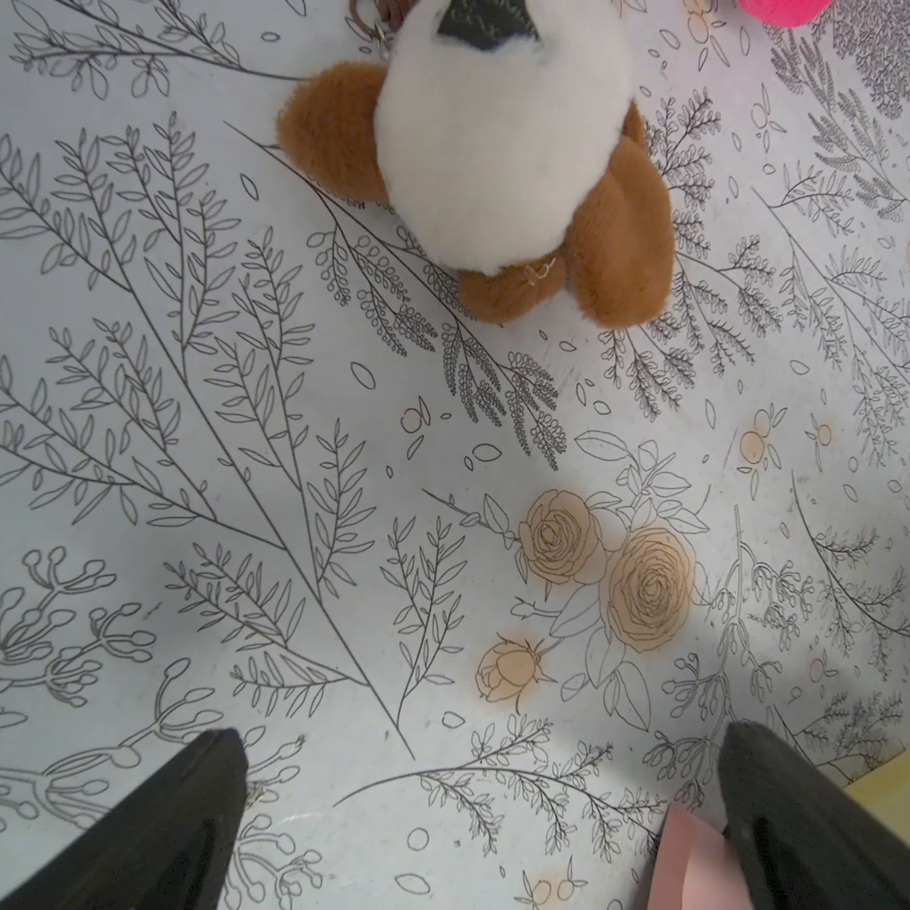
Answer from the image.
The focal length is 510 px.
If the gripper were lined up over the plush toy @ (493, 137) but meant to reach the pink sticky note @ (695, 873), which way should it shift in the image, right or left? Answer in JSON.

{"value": "right"}

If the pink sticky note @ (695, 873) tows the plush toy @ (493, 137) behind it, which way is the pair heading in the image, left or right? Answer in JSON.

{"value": "right"}

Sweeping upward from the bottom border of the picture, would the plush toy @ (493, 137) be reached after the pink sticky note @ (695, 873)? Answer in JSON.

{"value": "yes"}

